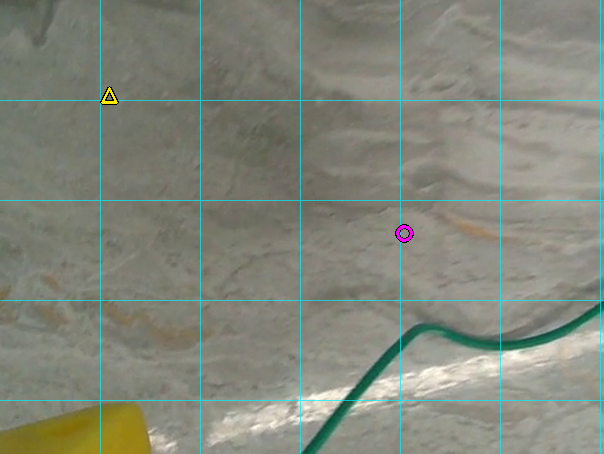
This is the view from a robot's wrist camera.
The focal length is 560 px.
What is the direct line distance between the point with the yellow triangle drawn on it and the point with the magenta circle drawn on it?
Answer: 0.089m.
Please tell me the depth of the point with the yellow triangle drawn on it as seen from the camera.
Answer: 0.153m.
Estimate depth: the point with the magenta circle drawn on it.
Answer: 0.162m.
